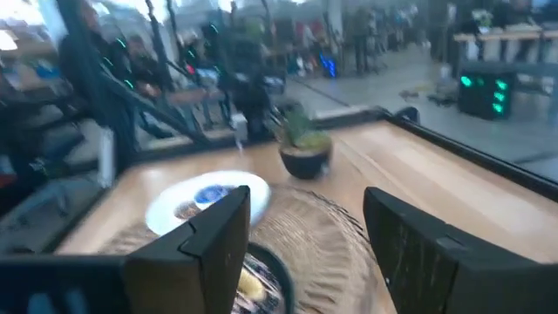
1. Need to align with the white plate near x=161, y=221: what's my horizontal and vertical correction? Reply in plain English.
19.1 centimetres to the left and 18.8 centimetres down, then it's aligned.
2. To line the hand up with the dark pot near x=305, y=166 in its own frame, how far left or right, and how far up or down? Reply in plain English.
To center the dark pot near x=305, y=166 on the tool axis, the gripper moves 3.4 centimetres to the right and 14.3 centimetres down.
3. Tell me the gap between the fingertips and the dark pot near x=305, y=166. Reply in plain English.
40.8 centimetres.
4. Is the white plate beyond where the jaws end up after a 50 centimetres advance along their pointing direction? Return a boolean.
False
